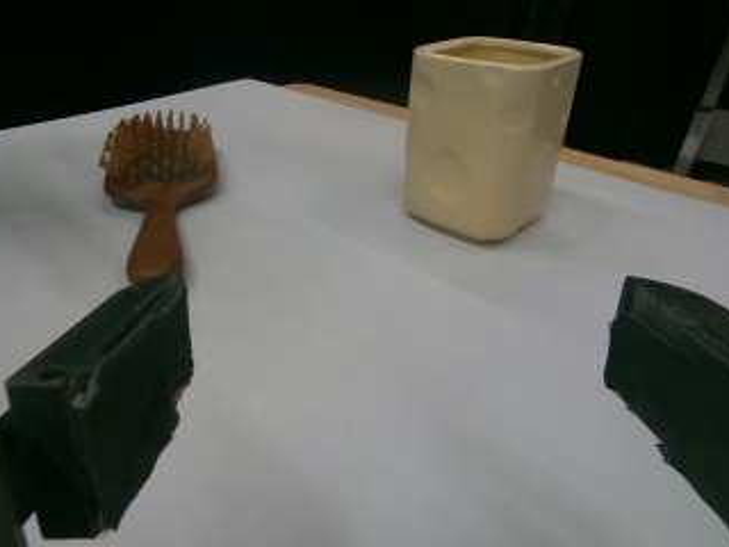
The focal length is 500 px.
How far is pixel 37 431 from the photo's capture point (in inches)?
2.46

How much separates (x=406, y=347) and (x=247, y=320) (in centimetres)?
8.3

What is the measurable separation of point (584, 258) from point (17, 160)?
0.468 m

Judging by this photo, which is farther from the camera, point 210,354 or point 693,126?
point 693,126

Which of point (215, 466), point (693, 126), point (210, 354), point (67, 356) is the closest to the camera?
point (67, 356)

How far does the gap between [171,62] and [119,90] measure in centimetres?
14.0

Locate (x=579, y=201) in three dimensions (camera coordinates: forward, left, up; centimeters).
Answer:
(37.7, -16.2, 5.4)

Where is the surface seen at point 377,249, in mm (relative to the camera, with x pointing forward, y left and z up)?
(313, -8, 15)

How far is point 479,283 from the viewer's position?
11.20 inches

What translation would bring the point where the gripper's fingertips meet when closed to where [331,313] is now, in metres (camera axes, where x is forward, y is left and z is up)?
(0.147, 0.022, -0.012)

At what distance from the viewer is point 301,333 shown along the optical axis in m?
0.245

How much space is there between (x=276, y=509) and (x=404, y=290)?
0.140 meters

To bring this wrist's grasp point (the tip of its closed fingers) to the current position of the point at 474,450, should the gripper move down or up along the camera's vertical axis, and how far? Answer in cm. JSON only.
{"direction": "down", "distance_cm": 6.0}

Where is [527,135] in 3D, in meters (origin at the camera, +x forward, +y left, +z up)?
(0.277, -0.090, 0.076)

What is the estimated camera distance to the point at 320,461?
186mm

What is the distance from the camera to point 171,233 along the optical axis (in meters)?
0.291

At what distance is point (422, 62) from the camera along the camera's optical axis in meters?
0.285

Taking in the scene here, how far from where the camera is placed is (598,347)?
242 millimetres

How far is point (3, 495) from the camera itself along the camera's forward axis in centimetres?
5.1

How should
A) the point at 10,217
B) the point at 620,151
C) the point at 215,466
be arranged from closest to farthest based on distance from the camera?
the point at 215,466
the point at 10,217
the point at 620,151

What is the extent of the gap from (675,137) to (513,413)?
1.631 m

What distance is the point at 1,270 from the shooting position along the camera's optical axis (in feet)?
0.935

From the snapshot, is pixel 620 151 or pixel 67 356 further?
pixel 620 151

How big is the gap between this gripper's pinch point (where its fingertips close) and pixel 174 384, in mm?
48

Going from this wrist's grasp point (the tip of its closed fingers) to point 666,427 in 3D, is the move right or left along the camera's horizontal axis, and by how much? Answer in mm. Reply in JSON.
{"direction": "right", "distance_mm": 41}

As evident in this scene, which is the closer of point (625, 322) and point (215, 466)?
point (625, 322)

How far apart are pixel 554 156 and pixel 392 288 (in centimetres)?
13.7
